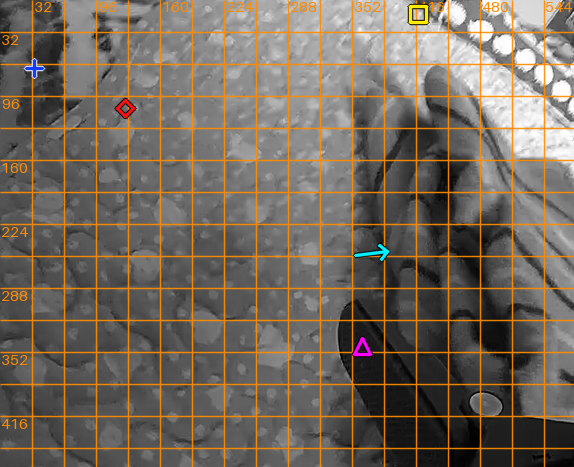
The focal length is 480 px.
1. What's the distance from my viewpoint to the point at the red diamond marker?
The point at the red diamond marker lies at roughly 7.8 inches from the camera.
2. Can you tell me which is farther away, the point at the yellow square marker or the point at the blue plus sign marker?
Of the point at the yellow square marker and the point at the blue plus sign marker, the camera is farther from the point at the yellow square marker.
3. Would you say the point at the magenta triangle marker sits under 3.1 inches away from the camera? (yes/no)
no
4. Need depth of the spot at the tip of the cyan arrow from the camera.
Relative to the camera, the spot at the tip of the cyan arrow sits at a depth of 9.7 inches.
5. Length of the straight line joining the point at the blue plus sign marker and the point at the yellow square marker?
The direct distance between the point at the blue plus sign marker and the point at the yellow square marker works out to 22.4 inches.
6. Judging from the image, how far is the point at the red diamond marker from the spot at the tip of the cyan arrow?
The spot at the tip of the cyan arrow lies at a distance from the point at the red diamond marker of about 5.8 inches.
